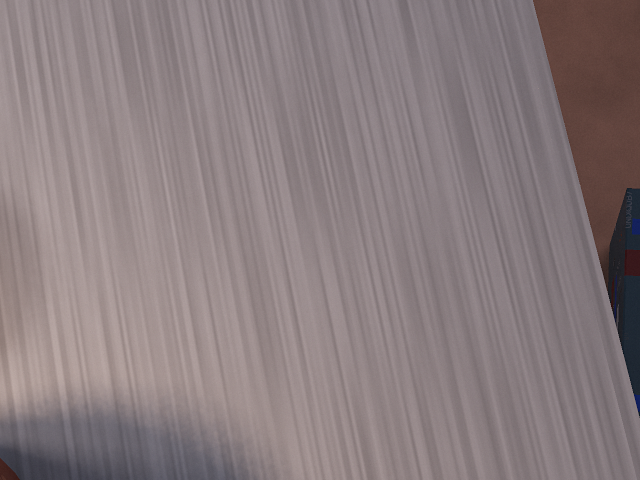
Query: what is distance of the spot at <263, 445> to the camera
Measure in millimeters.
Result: 393 mm
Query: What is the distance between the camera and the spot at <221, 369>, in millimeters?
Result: 400 mm
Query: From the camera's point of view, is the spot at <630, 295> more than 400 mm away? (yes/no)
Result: yes
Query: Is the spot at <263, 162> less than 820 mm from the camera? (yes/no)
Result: yes
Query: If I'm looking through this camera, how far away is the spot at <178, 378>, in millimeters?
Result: 400 mm
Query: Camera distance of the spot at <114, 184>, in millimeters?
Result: 416 mm
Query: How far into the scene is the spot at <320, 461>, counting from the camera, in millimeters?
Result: 391 mm
